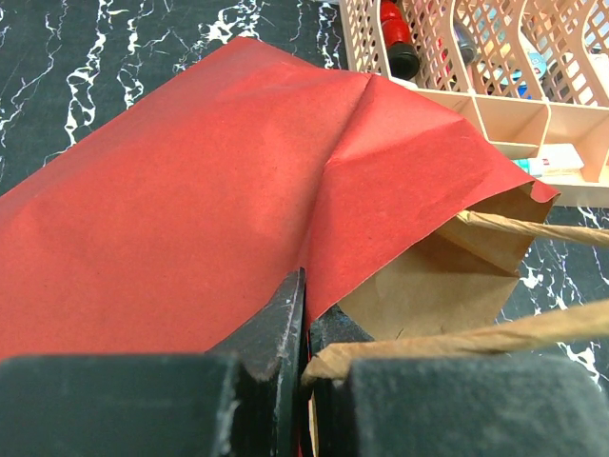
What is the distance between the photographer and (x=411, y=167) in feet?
0.458

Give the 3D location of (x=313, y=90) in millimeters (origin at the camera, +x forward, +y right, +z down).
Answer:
(193, 4, -64)

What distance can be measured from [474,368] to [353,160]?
126mm

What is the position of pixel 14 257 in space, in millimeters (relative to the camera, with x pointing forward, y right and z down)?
(200, -141, 14)

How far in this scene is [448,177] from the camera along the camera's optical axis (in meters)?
0.129

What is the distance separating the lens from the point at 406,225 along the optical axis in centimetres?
11.6

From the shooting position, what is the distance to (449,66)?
1.437 feet

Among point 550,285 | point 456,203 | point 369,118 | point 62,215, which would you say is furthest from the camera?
point 550,285

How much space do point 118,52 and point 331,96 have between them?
14.23 inches

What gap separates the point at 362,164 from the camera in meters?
0.149

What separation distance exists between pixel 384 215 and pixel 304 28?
0.470 metres

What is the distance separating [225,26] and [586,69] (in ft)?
1.353

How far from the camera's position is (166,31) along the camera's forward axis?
47.5 centimetres

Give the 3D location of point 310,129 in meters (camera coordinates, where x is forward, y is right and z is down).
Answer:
(0.183, 0.003, -0.044)

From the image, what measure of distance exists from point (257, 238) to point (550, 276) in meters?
0.358

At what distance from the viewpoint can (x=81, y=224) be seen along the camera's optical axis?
19.7 cm

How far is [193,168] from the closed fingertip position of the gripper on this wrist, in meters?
0.081

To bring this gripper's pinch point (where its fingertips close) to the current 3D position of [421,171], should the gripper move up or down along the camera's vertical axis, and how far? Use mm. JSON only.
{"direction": "up", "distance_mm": 39}

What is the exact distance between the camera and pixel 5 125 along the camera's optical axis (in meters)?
0.384

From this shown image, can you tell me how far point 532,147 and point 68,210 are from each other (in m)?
0.396

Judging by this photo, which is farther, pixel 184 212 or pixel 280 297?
pixel 184 212

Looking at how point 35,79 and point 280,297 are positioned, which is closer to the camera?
point 280,297

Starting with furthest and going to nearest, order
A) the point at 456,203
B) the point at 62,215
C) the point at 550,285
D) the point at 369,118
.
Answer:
the point at 550,285
the point at 62,215
the point at 369,118
the point at 456,203

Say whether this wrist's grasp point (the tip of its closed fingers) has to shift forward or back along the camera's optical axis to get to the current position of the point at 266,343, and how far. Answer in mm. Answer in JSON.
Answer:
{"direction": "back", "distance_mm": 64}

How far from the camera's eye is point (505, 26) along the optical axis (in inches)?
18.01

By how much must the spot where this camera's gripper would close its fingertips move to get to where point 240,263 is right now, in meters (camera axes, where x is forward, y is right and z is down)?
(0.023, -0.027, -0.006)
